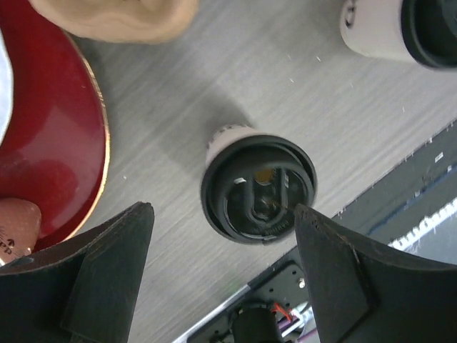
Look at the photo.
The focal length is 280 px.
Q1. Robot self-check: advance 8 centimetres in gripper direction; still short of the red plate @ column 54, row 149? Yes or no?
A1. Yes.

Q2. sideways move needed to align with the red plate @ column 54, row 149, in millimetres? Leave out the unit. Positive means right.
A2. -170

